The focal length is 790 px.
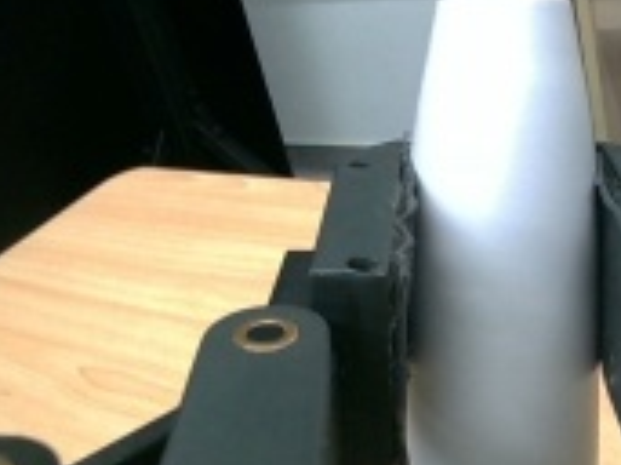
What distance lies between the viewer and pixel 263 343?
0.245ft

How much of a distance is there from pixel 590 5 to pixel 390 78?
445 millimetres

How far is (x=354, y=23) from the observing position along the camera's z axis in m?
1.558

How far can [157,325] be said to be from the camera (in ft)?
1.423

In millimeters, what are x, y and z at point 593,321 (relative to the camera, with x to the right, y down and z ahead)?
(36, 11, 97)

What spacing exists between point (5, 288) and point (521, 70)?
0.477m

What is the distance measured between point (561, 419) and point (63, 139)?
1.547 metres

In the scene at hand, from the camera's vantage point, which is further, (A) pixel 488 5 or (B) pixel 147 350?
(B) pixel 147 350

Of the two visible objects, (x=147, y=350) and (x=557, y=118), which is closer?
(x=557, y=118)

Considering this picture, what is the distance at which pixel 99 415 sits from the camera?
38.6 cm

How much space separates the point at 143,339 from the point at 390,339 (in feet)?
1.194

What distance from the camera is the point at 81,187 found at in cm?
160.1

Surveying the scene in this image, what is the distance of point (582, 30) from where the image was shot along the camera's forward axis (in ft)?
4.241

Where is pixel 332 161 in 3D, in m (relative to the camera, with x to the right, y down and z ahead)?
(0.052, -0.156, 1.725)

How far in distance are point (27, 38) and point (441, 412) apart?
1.504m

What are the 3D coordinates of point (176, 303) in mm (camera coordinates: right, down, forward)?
(-70, 37, 447)

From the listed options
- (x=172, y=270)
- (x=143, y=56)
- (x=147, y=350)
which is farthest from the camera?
(x=143, y=56)

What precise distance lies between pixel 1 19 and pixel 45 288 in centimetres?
106.9

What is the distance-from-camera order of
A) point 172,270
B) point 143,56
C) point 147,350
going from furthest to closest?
point 143,56, point 172,270, point 147,350

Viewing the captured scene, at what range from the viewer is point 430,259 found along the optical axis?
0.096 m

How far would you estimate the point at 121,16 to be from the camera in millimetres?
1532

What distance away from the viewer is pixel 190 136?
165.9 centimetres
